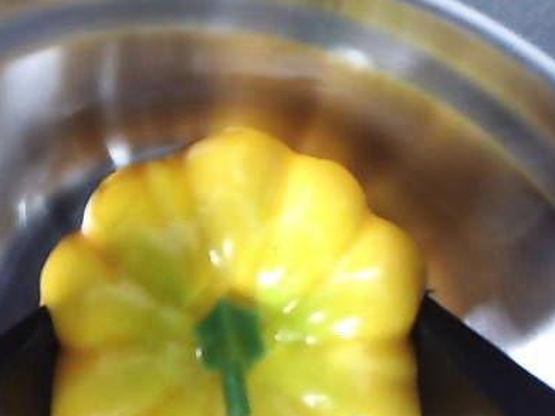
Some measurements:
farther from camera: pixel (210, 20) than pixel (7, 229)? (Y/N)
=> N
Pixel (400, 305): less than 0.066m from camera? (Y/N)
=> N
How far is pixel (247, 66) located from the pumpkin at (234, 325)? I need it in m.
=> about 0.05m
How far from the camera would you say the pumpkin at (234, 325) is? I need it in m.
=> about 0.11m
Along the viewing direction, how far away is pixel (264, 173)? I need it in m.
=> about 0.11m
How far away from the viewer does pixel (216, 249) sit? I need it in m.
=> about 0.11m
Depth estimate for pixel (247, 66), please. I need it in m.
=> about 0.12m
